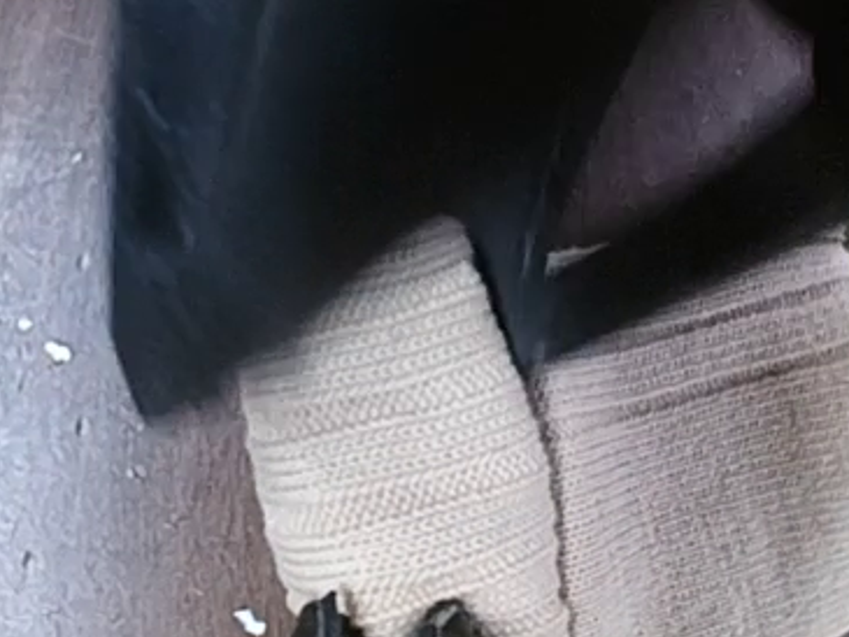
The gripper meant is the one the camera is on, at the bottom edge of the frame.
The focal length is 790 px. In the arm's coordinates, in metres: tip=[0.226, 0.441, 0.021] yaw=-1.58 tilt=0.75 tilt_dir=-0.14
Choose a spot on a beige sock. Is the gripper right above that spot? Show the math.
Beige sock: at (712, 489)
Going straight down, the gripper lands at: (382, 633)
Offset right in the image ≈ 0.056 m
Offset up in the image ≈ 0.017 m
Image right, in the arm's axes = (cos(yaw), sin(yaw)) = (cos(-1.58), sin(-1.58)) = (-0.009, -1.000)
Image up, in the arm's axes = (-sin(yaw), cos(yaw)) = (1.000, -0.009)
Move = offset right · image right + offset up · image up = 0.056 · (-0.009, -1.000) + 0.017 · (1.000, -0.009) = (0.016, -0.056) m
New position = tip + move = (0.226, 0.441) + (0.016, -0.056) = (0.242, 0.385) m
Length of the move = √(0.016² + (-0.056)²) = 0.058 m
Lined up (within 0.02 m)? 0.058 ≥ 0.02, so no
